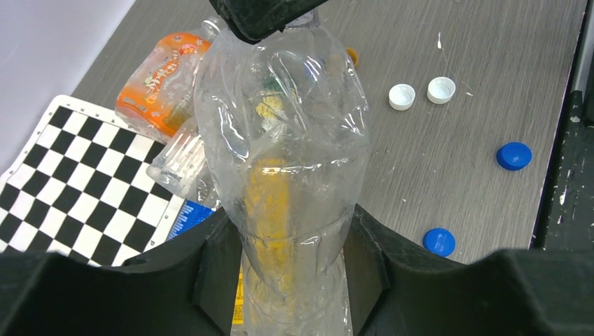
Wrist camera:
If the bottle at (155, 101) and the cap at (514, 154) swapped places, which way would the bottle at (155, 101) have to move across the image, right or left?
right
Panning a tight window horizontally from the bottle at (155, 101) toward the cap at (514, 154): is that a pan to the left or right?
right
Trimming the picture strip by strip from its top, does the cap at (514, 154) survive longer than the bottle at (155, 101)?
yes
